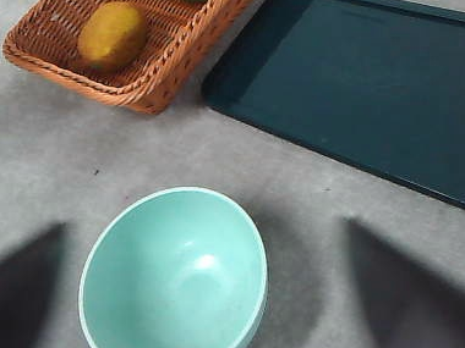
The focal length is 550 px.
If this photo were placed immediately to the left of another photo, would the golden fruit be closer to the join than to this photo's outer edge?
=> No
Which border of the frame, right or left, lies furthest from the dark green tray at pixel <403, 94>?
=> Left
